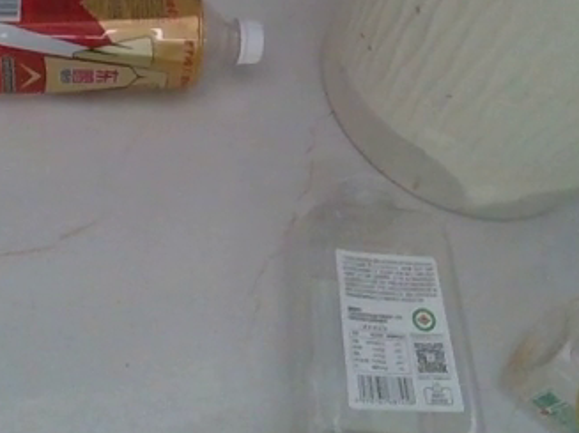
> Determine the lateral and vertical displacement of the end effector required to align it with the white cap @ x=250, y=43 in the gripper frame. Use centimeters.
1.5 cm right, then 8.3 cm down.
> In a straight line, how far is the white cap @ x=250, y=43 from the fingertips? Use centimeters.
38.5 cm.
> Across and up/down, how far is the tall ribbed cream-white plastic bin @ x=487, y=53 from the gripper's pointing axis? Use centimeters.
13.4 cm right, then 5.2 cm down.
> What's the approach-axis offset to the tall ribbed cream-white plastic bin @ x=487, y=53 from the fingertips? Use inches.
10.7 in.
